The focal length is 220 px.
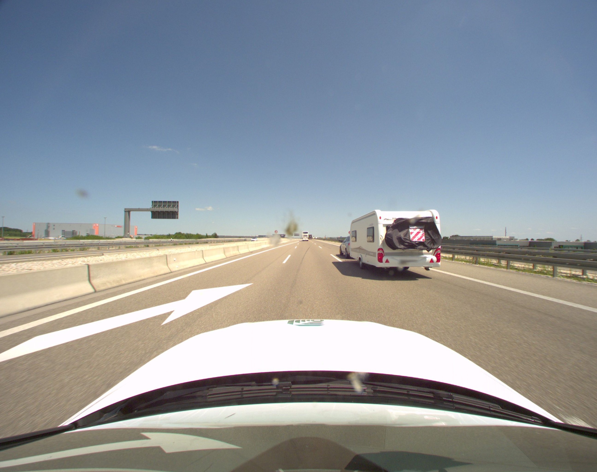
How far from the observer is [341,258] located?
15523mm

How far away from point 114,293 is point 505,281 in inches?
477

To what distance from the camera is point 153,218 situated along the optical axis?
49245 millimetres

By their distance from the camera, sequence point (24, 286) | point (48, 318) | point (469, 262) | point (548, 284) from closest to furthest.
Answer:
point (48, 318) < point (24, 286) < point (548, 284) < point (469, 262)

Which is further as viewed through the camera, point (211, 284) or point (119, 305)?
point (211, 284)

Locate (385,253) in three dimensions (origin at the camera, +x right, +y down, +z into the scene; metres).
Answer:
(2.68, 0.60, 7.25)

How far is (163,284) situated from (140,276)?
4.81 ft

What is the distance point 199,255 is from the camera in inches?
509

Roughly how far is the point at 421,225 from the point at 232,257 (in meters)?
13.6

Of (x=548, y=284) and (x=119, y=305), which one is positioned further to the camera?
(x=548, y=284)

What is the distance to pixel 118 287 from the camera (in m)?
6.86

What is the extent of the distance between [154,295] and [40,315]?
196 centimetres

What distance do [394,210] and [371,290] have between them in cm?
259

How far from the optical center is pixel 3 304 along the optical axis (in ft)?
14.7

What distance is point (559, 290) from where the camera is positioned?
6.22m

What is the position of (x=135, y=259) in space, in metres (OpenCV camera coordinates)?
(-6.07, 0.90, 8.12)

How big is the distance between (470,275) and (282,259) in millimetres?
10424

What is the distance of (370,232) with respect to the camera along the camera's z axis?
29.5 ft

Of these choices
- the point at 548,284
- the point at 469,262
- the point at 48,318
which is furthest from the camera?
the point at 469,262

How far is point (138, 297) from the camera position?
5.79 meters

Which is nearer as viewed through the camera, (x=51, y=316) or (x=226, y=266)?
(x=51, y=316)

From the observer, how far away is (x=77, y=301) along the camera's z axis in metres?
5.51

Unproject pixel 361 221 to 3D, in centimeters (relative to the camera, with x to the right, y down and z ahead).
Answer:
(276, -61, 1053)
